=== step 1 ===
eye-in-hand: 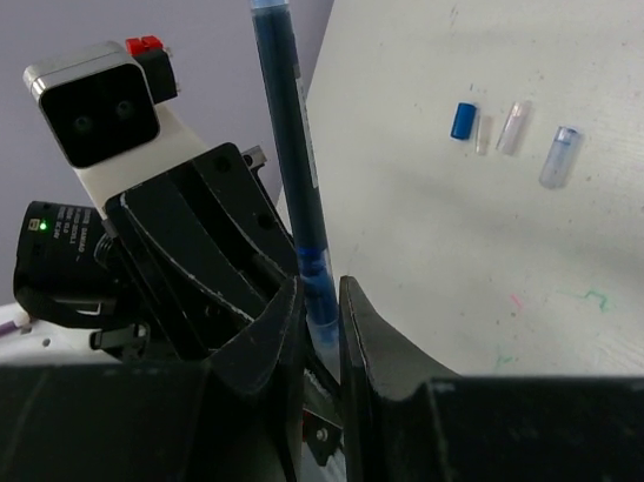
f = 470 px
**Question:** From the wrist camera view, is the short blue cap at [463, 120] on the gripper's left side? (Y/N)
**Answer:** N

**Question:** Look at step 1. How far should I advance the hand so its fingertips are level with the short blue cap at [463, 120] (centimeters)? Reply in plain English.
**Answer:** About 23.6 cm, forward only.

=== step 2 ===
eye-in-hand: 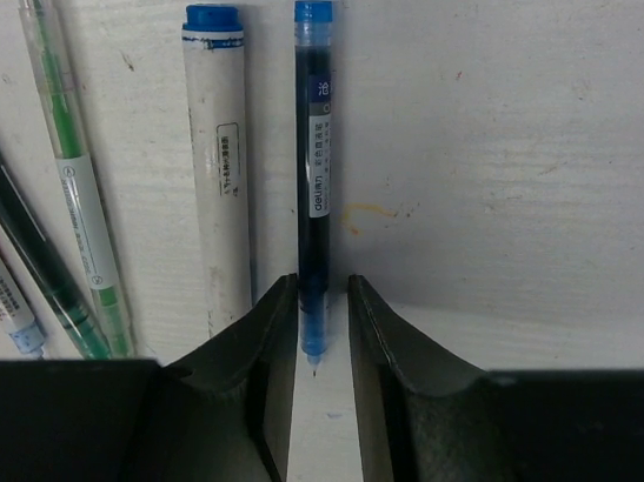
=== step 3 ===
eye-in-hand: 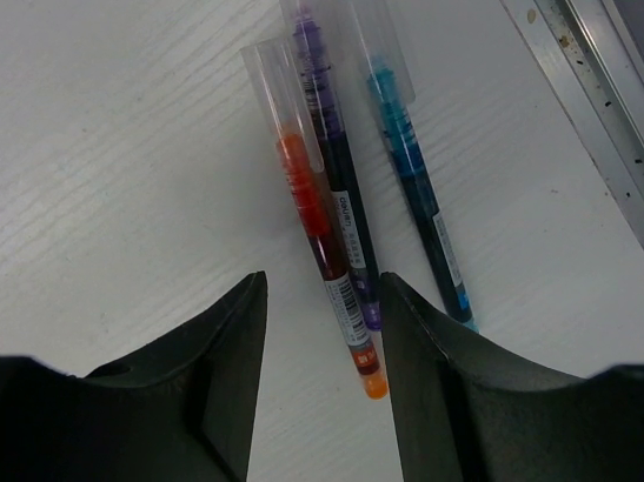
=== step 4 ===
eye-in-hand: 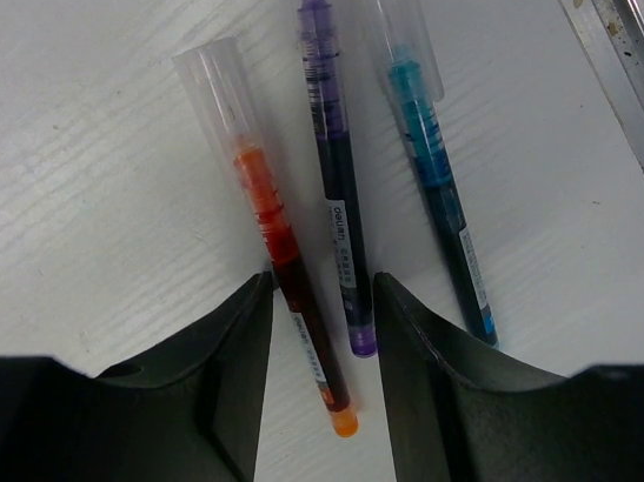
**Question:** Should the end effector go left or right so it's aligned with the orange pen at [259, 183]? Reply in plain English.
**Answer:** Going by the photo, left.

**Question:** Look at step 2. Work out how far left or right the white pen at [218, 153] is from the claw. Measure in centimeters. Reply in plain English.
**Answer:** About 2.8 cm left, I think.

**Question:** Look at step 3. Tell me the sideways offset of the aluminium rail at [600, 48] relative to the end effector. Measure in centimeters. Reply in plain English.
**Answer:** 9.6 cm right, more or less.

